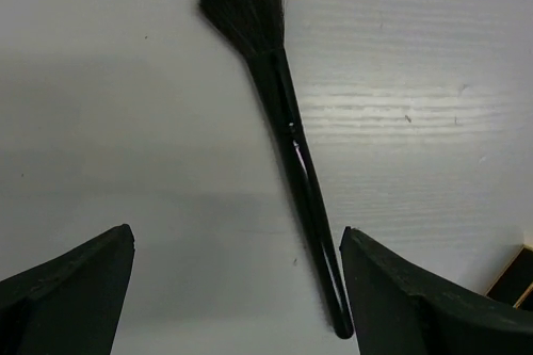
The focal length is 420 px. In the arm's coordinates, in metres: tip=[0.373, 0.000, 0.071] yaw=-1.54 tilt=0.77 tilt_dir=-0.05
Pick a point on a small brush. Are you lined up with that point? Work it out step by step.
Small brush: pixel (241, 1)
Where the gripper would land if it went straight down: (232, 206)
Offset right in the image ≈ 0.005 m
Offset up in the image ≈ 0.094 m
Image right, in the arm's axes = (cos(yaw), sin(yaw)) = (cos(-1.54), sin(-1.54)) = (0.031, -1.000)
Image up, in the arm's axes = (-sin(yaw), cos(yaw)) = (1.000, 0.031)
Move = offset right × image right + offset up × image up = 0.005 × (0.031, -1.000) + 0.094 × (1.000, 0.031) = (0.094, -0.002) m
New position = tip + move = (0.373, 0.000) + (0.094, -0.002) = (0.467, -0.002) m
Length of the move = √(0.094² + (-0.002)²) = 0.094 m
Lined up (within 0.02 m)? 0.094 ≥ 0.02, so no
